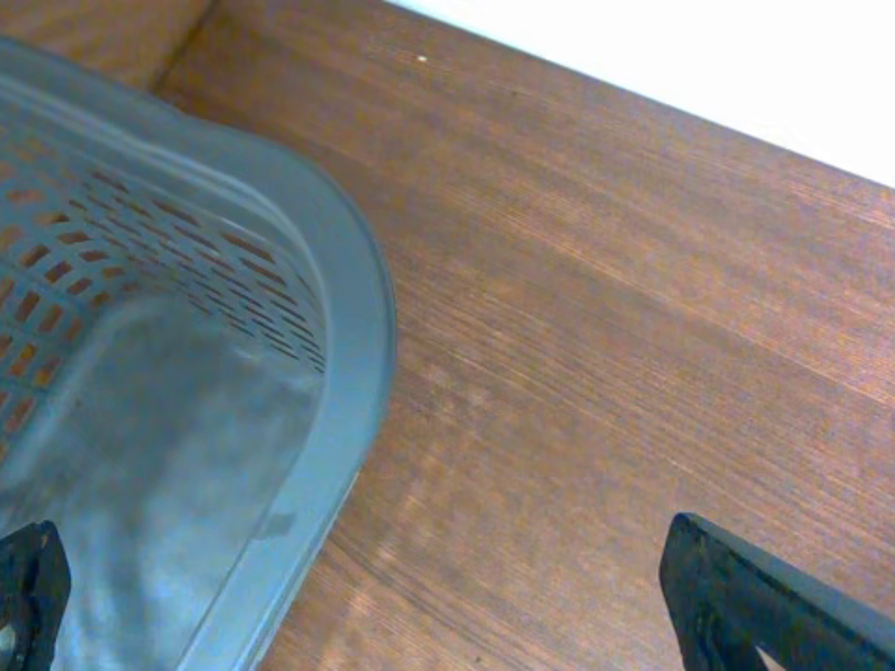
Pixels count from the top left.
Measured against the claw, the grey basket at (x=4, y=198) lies left.
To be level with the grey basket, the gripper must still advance 10.2 in.
